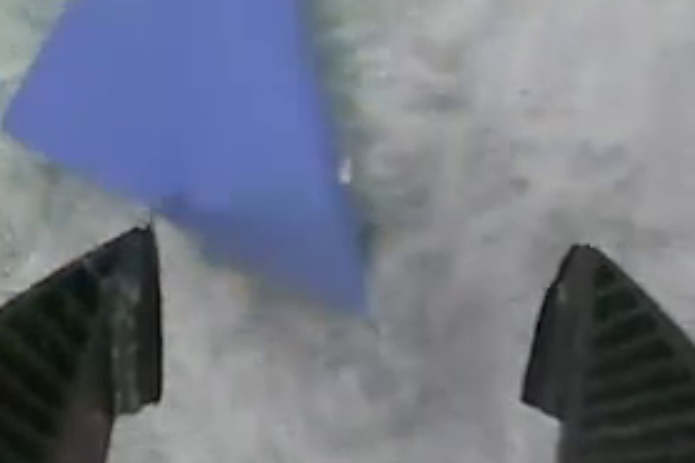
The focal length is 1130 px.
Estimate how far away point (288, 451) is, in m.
0.162
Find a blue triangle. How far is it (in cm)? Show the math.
Position in the image: (171, 86)
Edges: (15, 96), (305, 31)
Apparent size = √((305 - 15)² + (96 - 31)²) = 297 px
Real size ≈ 3.5 cm
Distance = focal length · real size / apparent size = 1130 · 3.5 / 297 = 13.3 cm
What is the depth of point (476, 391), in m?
0.154
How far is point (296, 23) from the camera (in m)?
0.124
